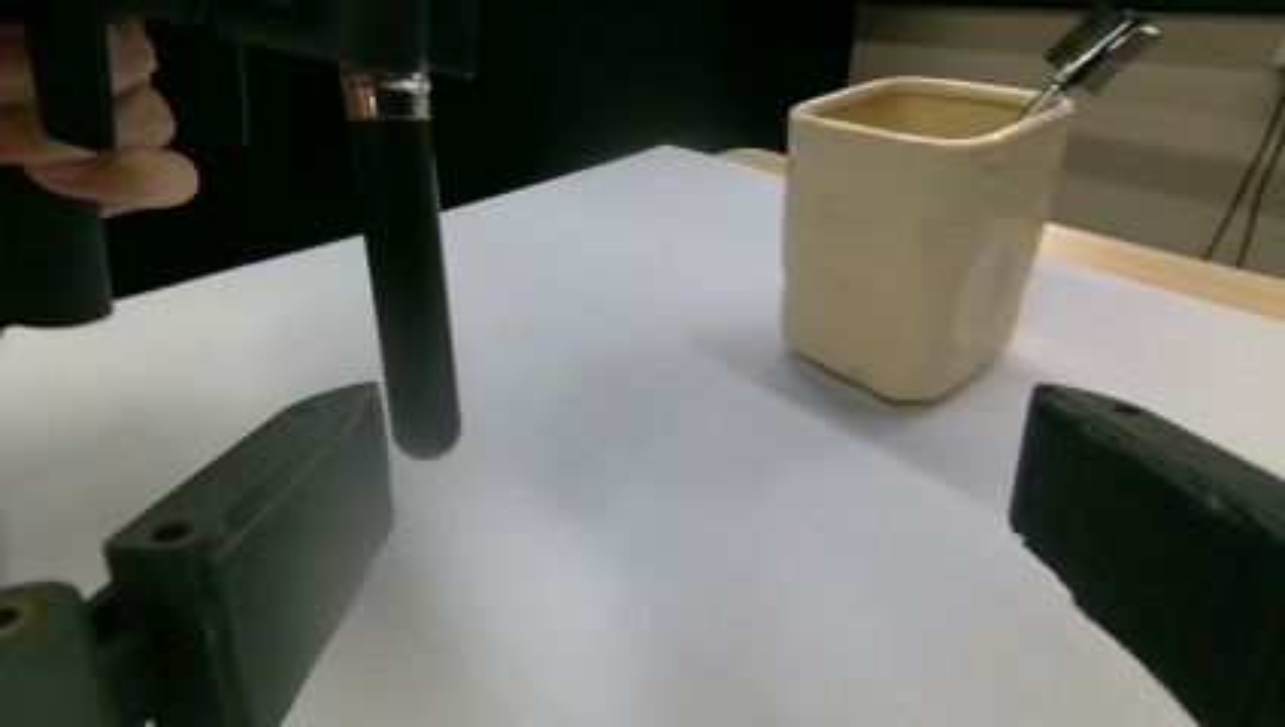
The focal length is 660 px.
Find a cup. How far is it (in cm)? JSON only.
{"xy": [922, 174], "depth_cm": 21.1}
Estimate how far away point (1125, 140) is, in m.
1.204
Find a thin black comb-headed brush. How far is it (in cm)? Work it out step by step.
Pixel: (1113, 34)
Edge pixels: (1060, 43), (1103, 86)
Size in the image = sqrt((1103 - 1060)**2 + (86 - 43)**2) = 61 px
Real size ~ 2.2 cm
Distance = focal length * real size / size in the image = 660 * 2.2 / 61 = 23.8 cm
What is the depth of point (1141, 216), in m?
1.230
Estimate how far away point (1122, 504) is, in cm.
7.4
